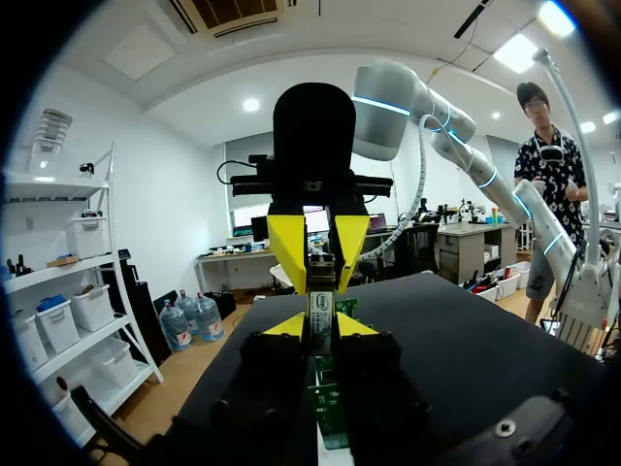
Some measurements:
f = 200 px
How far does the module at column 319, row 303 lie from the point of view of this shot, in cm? About 10.9 cm.
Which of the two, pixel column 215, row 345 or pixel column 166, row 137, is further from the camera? Pixel column 166, row 137.
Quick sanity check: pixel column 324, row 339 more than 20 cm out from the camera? No.
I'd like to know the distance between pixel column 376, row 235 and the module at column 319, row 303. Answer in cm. About 255.4 cm.
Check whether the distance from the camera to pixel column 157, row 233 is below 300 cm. Yes.
